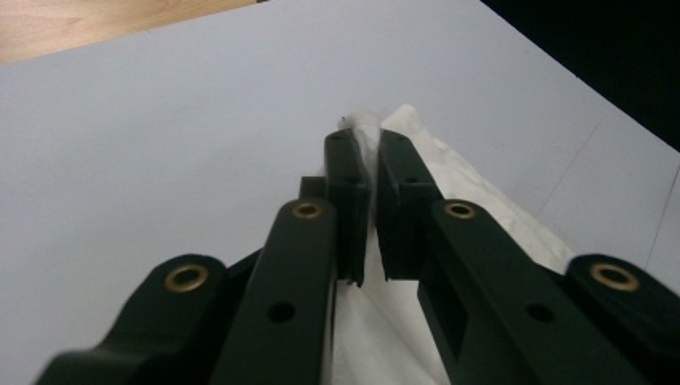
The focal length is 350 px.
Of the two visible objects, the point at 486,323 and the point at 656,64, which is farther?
the point at 656,64

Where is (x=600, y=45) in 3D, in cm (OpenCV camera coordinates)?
(43.4, -24.4, 57.4)

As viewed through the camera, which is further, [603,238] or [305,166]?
[603,238]

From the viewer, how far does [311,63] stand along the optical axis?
11.58 inches

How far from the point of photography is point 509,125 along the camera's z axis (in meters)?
0.327

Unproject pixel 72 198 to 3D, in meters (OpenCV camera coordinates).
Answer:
(-0.140, 0.003, 0.181)

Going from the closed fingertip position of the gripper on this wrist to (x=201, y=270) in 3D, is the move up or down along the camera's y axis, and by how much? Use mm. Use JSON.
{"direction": "down", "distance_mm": 20}

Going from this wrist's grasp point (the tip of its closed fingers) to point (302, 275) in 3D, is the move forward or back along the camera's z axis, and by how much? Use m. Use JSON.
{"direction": "back", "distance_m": 0.045}

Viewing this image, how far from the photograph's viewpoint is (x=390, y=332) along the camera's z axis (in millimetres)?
195

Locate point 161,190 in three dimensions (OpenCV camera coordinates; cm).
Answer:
(-10.2, -0.1, 19.8)

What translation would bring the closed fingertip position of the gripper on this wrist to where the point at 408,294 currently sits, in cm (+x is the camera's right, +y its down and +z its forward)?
(3.5, 6.4, 9.6)

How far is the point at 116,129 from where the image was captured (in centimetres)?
20.9

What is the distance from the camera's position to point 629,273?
65mm

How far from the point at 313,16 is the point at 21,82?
0.230 metres

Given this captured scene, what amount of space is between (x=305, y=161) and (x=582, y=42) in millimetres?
607

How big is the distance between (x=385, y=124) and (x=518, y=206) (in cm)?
12.3

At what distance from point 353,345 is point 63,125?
0.680ft

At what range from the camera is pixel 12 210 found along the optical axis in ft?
0.556

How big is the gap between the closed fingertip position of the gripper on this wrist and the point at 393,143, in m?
0.017

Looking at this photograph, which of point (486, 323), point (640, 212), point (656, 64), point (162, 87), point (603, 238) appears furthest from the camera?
point (656, 64)

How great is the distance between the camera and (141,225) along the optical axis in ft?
0.605

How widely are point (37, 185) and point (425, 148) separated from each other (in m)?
0.245

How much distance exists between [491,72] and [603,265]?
35.2 cm

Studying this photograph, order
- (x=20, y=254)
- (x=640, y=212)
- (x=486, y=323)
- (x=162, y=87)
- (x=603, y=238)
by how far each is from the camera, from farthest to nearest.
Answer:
(x=640, y=212), (x=603, y=238), (x=162, y=87), (x=20, y=254), (x=486, y=323)

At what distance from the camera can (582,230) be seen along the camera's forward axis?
282 millimetres

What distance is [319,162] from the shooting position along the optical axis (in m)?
0.242

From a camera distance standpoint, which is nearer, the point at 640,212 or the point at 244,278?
the point at 244,278
